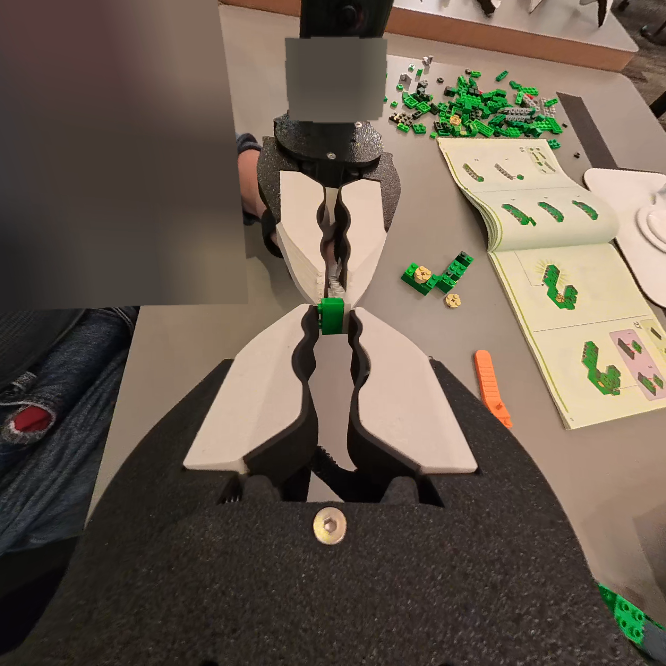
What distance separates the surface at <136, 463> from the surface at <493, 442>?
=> 84 millimeters
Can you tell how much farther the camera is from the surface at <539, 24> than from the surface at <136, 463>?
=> 435 millimeters
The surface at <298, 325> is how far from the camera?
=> 111 millimeters
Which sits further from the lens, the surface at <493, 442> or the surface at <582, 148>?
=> the surface at <582, 148>
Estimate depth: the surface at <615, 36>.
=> 524 millimeters
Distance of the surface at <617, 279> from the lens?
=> 334 millimeters
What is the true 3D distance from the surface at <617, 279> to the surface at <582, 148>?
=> 241 millimeters
